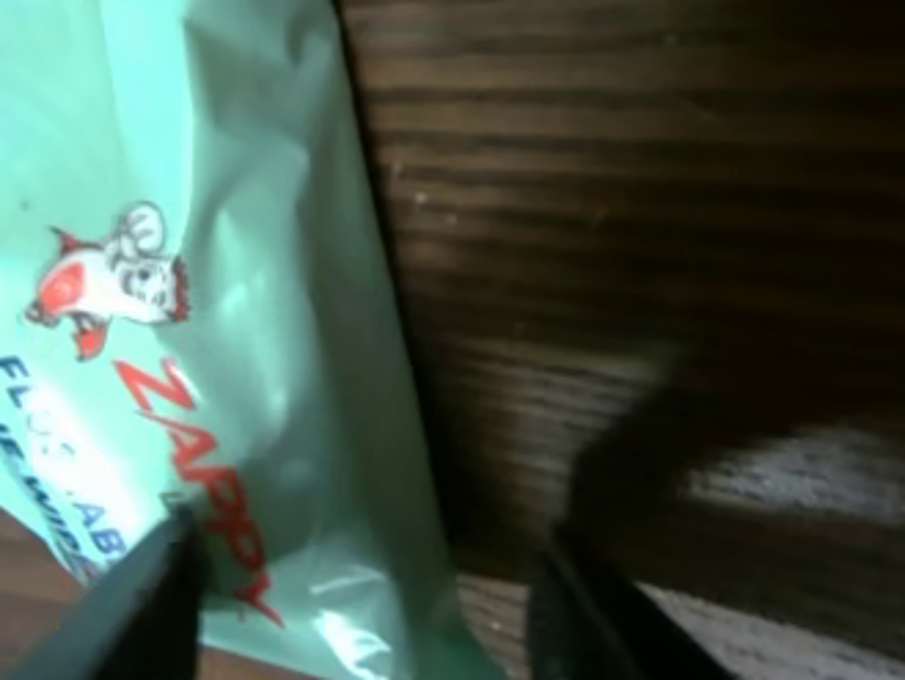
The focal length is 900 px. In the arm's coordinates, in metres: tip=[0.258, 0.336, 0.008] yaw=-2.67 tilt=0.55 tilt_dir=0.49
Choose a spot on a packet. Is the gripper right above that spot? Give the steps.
Packet: pixel (12, 26)
Where the gripper would land: (358, 569)
Gap right in the picture ≈ -0.035 m
Gap up in the picture ≈ 0.055 m
Picture right, in the arm's axes = (cos(yaw), sin(yaw)) = (cos(-2.67), sin(-2.67)) = (-0.891, -0.454)
Picture up, in the arm's axes = (-sin(yaw), cos(yaw)) = (0.454, -0.891)
Move = gap right × picture right + gap up × picture up = -0.035 × (-0.891, -0.454) + 0.055 × (0.454, -0.891) = (0.056, -0.033) m
New position = tip + move = (0.258, 0.336) + (0.056, -0.033) = (0.314, 0.303) m
Length of the move = √(0.056² + (-0.033)²) = 0.065 m
Lined up (within 0.02 m)? 0.065 ≥ 0.02, so no
